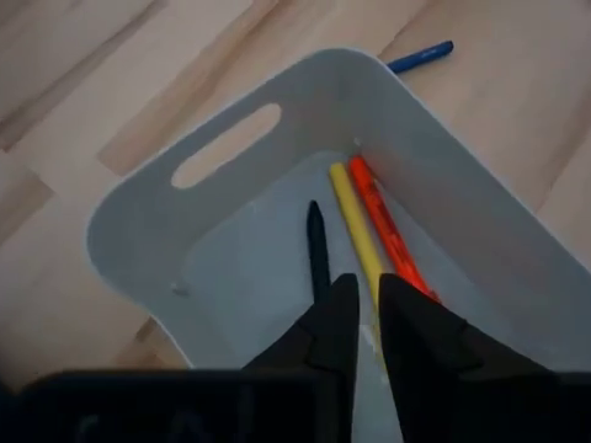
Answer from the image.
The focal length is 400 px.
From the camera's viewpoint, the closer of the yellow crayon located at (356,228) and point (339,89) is point (339,89).
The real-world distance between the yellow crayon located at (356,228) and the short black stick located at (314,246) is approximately 0.025 m.
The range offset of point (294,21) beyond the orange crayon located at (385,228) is 0.054 m.
